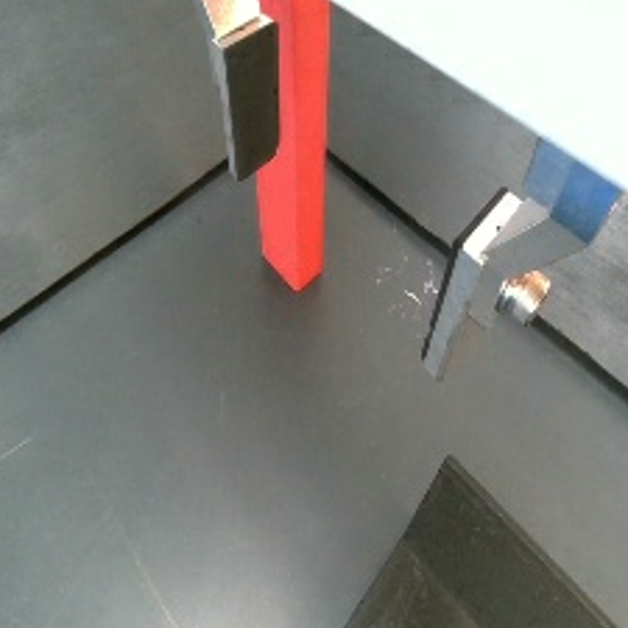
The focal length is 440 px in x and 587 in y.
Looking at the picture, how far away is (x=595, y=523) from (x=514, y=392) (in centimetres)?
6.7

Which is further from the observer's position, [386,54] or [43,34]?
[386,54]

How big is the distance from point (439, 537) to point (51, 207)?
0.946 feet

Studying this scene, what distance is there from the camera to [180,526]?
0.23 metres

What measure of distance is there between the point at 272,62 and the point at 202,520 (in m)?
0.18

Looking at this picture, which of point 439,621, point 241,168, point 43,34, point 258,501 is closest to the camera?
point 241,168

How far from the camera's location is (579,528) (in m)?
0.23

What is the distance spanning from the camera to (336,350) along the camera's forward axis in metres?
0.28

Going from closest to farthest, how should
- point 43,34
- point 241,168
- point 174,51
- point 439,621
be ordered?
point 241,168 < point 439,621 < point 43,34 < point 174,51

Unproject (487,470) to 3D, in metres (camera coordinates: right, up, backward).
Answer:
(0.098, -0.066, -0.245)

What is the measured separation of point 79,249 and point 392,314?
0.724 feet

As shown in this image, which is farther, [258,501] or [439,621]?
[258,501]

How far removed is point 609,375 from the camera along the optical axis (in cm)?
27.6

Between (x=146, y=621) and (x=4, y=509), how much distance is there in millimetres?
96

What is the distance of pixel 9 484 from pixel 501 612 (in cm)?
25.9

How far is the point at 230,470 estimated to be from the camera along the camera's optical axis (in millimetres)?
243

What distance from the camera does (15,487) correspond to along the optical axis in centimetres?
23.7

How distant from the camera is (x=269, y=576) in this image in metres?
0.22

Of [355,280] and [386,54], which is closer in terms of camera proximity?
[355,280]

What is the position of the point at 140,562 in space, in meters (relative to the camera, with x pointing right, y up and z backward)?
(-0.088, -0.095, -0.219)

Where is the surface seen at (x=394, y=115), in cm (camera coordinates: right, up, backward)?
(6.3, 11.5, -34.1)

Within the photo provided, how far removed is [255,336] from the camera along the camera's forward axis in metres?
0.29

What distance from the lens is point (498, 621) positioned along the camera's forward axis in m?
0.20
